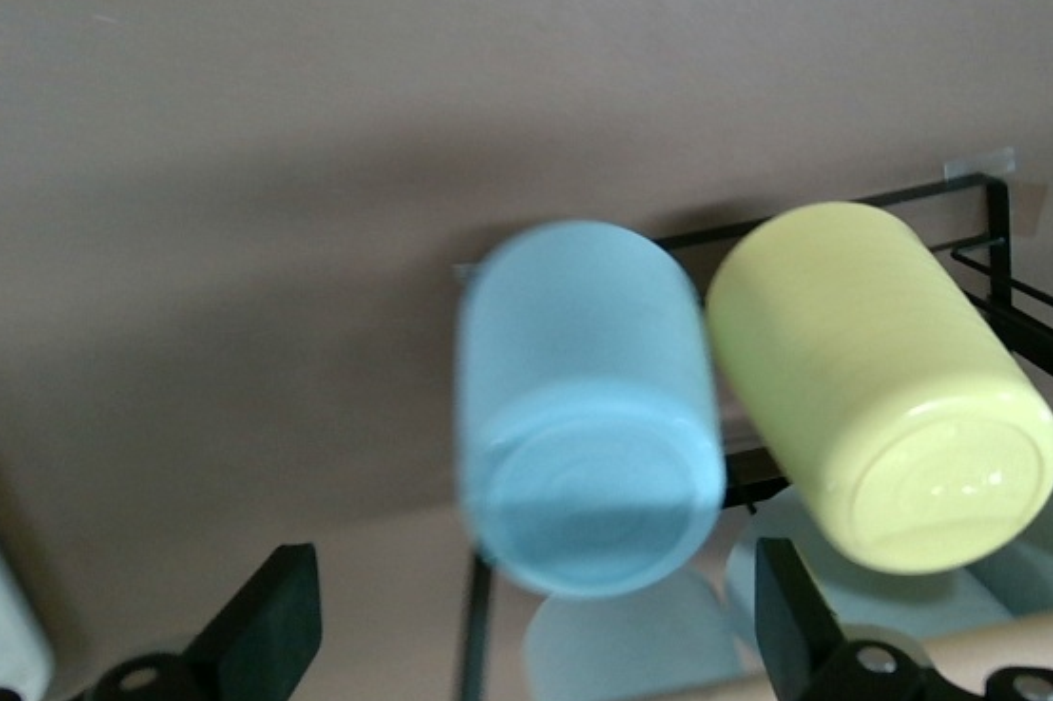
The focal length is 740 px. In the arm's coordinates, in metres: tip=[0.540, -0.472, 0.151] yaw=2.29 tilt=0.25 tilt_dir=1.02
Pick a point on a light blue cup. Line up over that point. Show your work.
Light blue cup: at (582, 418)
Going straight down, the gripper lands at: (540, 513)
Offset right in the picture ~ 0.010 m
Offset up in the picture ~ 0.025 m
Picture right, in the arm's axes = (cos(yaw), sin(yaw)) = (cos(2.29), sin(2.29)) = (-0.659, 0.752)
Picture up, in the arm's axes = (-sin(yaw), cos(yaw)) = (-0.752, -0.659)
Move = offset right * picture right + offset up * picture up = 0.010 * (-0.659, 0.752) + 0.025 * (-0.752, -0.659) = (-0.025, -0.009) m
Goal = tip + move = (0.540, -0.472) + (-0.025, -0.009) = (0.515, -0.481) m
Distance to move = sqrt((-0.025)**2 + (-0.009)**2) = 0.027 m
Lined up before moving (within 0.02 m)? 0.027 >= 0.02, so no
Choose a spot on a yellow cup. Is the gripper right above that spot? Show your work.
Yellow cup: at (879, 382)
Going straight down, the gripper lands at: (540, 513)
Offset right in the picture ~ 0.076 m
Offset up in the picture ~ 0.036 m
Picture right, in the arm's axes = (cos(yaw), sin(yaw)) = (cos(2.29), sin(2.29)) = (-0.659, 0.752)
Picture up, in the arm's axes = (-sin(yaw), cos(yaw)) = (-0.752, -0.659)
Move = offset right * picture right + offset up * picture up = 0.076 * (-0.659, 0.752) + 0.036 * (-0.752, -0.659) = (-0.077, 0.033) m
Goal = tip + move = (0.540, -0.472) + (-0.077, 0.033) = (0.463, -0.439) m
Distance to move = sqrt((-0.077)**2 + 0.033**2) = 0.084 m
Lined up (within 0.02 m)? 0.084 >= 0.02, so no
